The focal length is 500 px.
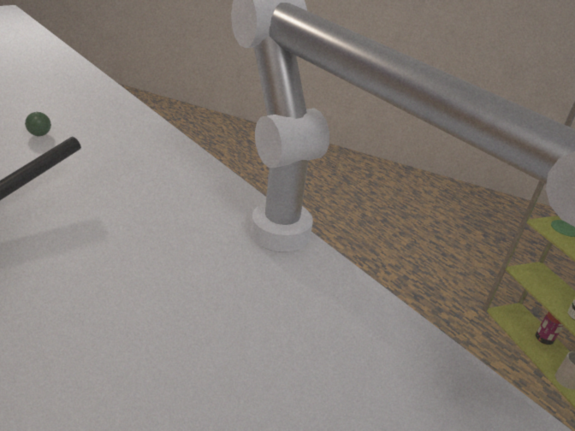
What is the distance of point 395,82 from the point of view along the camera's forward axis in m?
0.48

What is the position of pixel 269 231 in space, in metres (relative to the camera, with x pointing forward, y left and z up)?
(0.635, 0.024, -0.020)

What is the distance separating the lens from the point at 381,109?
2809mm

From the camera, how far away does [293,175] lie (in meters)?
0.61

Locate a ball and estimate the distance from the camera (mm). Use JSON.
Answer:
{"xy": [38, 124], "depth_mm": 833}

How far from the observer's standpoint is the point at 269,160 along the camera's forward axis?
0.59 meters

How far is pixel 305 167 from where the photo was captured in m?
0.61

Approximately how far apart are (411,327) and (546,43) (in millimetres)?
2233

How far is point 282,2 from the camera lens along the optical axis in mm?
560

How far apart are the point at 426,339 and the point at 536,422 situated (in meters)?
0.12

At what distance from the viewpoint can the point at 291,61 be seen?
22.59 inches

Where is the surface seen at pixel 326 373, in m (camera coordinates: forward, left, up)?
(0.498, -0.038, -0.157)

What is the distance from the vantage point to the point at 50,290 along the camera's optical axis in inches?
21.64

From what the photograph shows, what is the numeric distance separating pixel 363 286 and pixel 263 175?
2.06 metres
